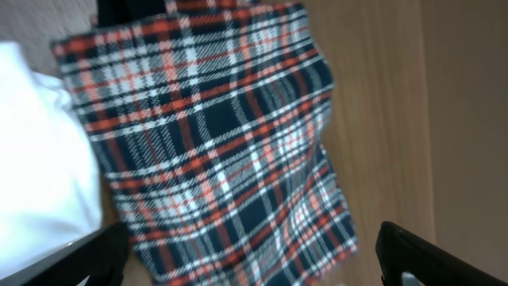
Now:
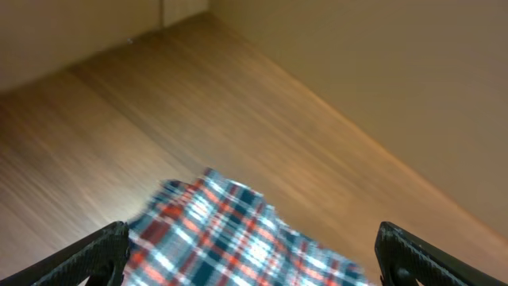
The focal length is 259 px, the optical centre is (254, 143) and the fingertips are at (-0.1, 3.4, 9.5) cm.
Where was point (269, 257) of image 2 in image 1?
[296, 158]
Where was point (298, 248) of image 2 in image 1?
[319, 171]
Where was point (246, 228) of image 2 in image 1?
[299, 108]
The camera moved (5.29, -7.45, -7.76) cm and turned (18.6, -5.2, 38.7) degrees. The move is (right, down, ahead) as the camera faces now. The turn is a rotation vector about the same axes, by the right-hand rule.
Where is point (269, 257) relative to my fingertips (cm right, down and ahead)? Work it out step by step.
Same point in image 1: (296, 158)
Lens distortion: small
Without the rotation = (296, 158) rotated by (-18.6, 5.2, -38.7) degrees = (351, 200)
Disparity in x = 351 − 269 = 82 px
Pixels from centre = 351 − 254 = 97 px
Depth = (focal length × move right − pixels from centre × move ahead) / disparity = (259 × 5.29 − 97 × (-7.76)) / 82 = (1370.11 − (-752.72)) / 82 = 2122.83 / 82 = 25.9 cm
Right of the camera = (x − centre x) × depth / focal length = (269 − 254) × 25.9 / 259 = 1.5 cm
Down from the camera = (y − centre y) × depth / focal length = (257 − 143) × 25.9 / 259 = 11.4 cm
From the fingertips = (right, down, depth) − fingertips = (1.5, 11.4, 25.9) − (-0.1, 3.4, 9.5) = (1.6, 8.0, 16.4) cm
If I closed now, would that point be between the fingertips? no
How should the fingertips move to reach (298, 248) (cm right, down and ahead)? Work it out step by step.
Same point in image 1: (319, 171)
Lens distortion: small
Without the rotation = (319, 171) rotated by (-18.6, 5.2, -38.7) degrees = (380, 196)
Disparity in x = 380 − 298 = 82 px
Pixels from centre = 380 − 254 = 126 px
Depth = (focal length × move right − pixels from centre × move ahead) / disparity = (259 × 5.29 − 126 × (-7.76)) / 82 = (1370.11 − (-977.76)) / 82 = 2347.87 / 82 = 28.6 cm
Right of the camera = (x − centre x) × depth / focal length = (298 − 254) × 28.6 / 259 = 4.9 cm
Down from the camera = (y − centre y) × depth / focal length = (248 − 143) × 28.6 / 259 = 11.6 cm
From the fingertips = (right, down, depth) − fingertips = (4.9, 11.6, 28.6) − (-0.1, 3.4, 9.5) = (5.0, 8.2, 19.1) cm
If I closed now, would that point be between the fingertips? no
